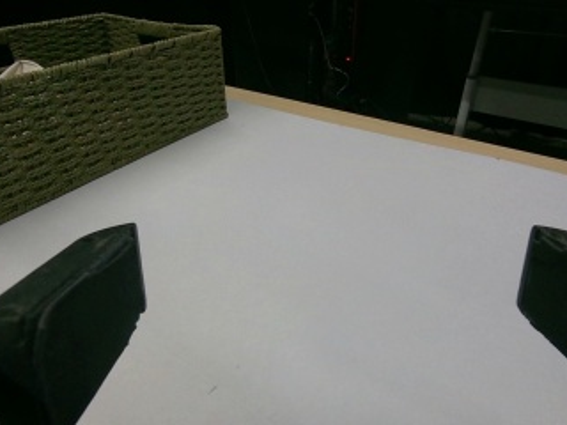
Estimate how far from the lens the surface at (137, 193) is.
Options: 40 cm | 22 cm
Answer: 40 cm
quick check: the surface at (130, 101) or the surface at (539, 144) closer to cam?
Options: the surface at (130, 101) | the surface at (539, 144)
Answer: the surface at (130, 101)
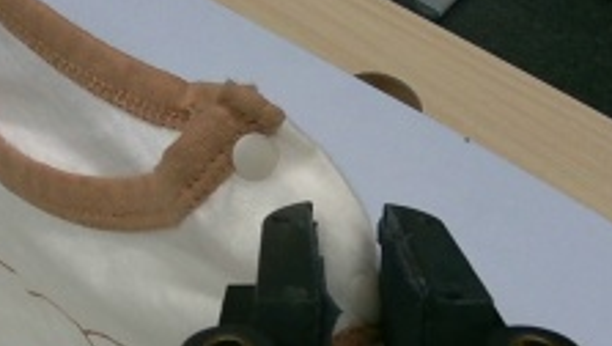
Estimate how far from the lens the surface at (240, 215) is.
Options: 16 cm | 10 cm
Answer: 10 cm
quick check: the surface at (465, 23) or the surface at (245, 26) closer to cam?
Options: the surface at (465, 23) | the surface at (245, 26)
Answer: the surface at (245, 26)
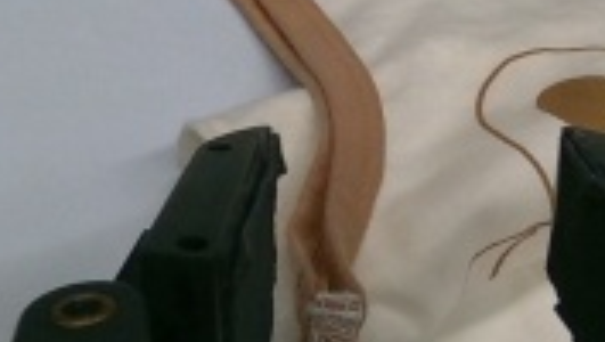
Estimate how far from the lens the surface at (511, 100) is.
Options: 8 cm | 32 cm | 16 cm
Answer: 16 cm
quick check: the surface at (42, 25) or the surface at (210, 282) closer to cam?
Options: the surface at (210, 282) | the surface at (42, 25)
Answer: the surface at (210, 282)
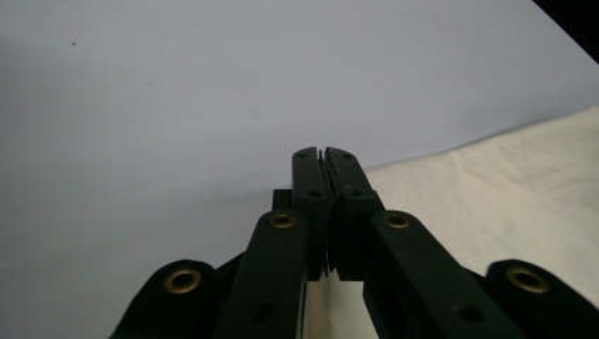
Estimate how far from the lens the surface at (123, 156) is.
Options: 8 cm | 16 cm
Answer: 16 cm
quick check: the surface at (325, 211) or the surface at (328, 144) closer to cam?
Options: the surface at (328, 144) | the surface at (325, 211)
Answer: the surface at (325, 211)
